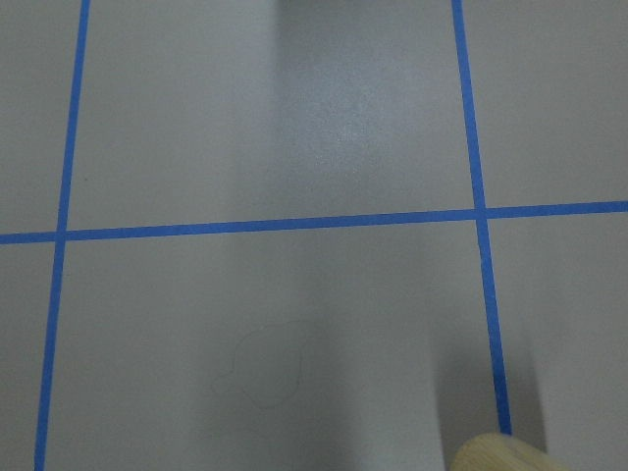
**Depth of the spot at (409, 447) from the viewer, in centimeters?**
37.7

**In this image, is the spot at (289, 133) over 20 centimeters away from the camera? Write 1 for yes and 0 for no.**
1

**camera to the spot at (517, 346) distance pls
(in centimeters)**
38.6

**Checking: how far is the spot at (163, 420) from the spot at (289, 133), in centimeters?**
28.8

